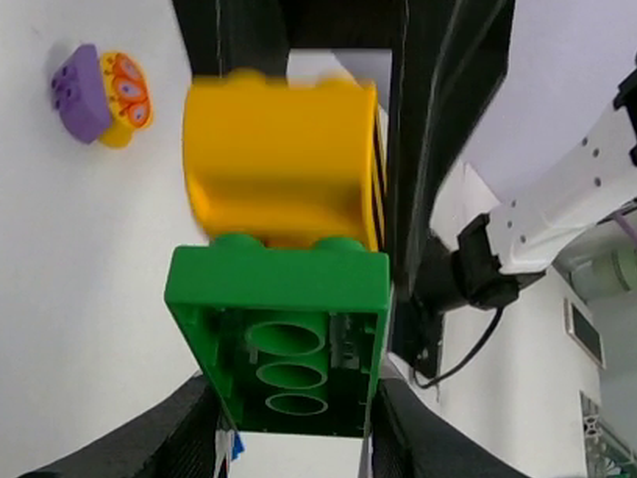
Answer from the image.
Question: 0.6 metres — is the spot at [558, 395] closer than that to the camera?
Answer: nope

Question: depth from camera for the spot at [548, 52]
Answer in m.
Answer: 0.777 metres or so.

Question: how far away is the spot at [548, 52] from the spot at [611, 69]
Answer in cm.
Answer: My estimate is 8.4 centimetres.

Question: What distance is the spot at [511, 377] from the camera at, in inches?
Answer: 32.5 inches.

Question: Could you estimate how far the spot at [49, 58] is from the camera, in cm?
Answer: Roughly 45.3 centimetres from the viewpoint.

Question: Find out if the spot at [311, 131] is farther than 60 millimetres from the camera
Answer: yep

